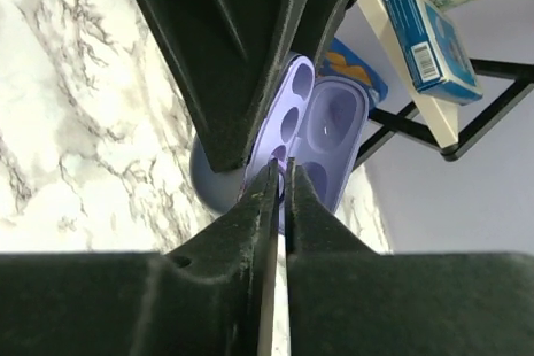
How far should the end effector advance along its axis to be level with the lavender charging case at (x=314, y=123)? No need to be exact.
Looks like 3 centimetres.
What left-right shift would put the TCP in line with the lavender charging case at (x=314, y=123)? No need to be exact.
Best guess: 1 centimetre to the right.
